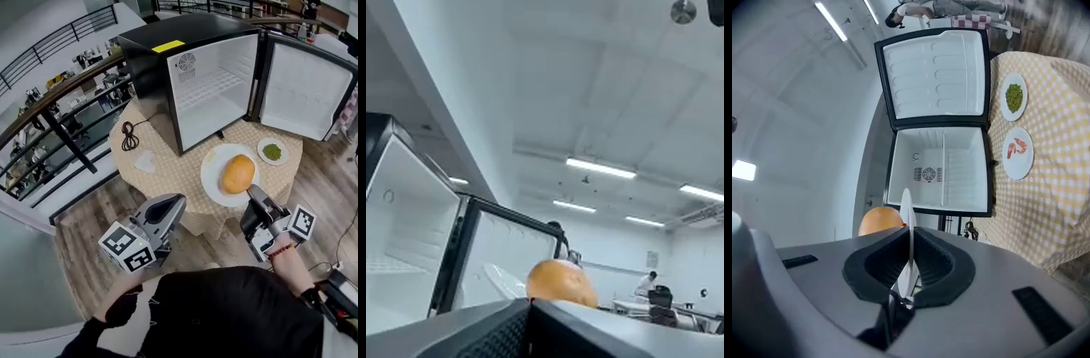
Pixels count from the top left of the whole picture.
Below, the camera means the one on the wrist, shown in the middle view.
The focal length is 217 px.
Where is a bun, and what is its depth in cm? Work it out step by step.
Position in the image: (558, 282)
Endpoints: (528, 276), (591, 285)
Span in the image = √((591 - 528)² + (285 - 276)²) = 64 px
Real span ≈ 6.7 cm
Depth = focal length × real span / span in the image = 217 × 6.7 / 64 = 22.7 cm
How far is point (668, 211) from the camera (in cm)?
529.1
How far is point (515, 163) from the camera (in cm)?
503.3
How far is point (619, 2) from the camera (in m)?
1.80
